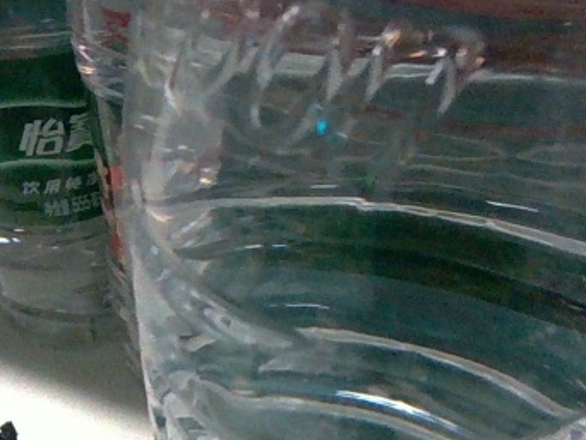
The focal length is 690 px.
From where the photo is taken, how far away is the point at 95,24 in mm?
156

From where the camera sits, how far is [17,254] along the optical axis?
0.222 metres

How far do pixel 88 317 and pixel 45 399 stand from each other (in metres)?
0.033

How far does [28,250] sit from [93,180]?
3.6 cm

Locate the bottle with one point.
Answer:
(406,298)

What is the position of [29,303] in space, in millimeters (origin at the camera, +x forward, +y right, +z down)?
(239, -96, 30)

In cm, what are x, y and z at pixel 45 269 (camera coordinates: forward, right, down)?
(22.6, -8.4, 1.7)

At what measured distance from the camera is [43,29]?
0.180 m

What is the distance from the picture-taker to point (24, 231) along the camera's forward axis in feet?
0.704

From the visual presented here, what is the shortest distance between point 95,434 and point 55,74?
11.7 centimetres

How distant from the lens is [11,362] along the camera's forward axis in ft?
0.801

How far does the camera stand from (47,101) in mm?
190

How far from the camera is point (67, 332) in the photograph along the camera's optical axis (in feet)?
0.804

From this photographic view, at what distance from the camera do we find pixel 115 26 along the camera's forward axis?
0.153 metres
